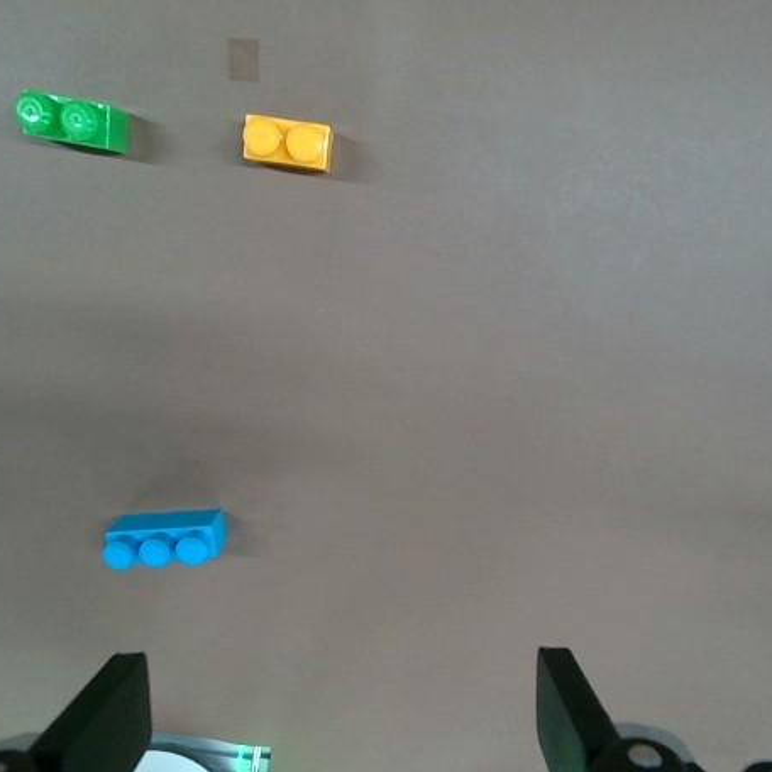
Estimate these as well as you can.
the yellow block left-right relation to gripper: left
Image vertical correction to aim the gripper at the yellow block: up
gripper advance to level with the yellow block: 34.1cm
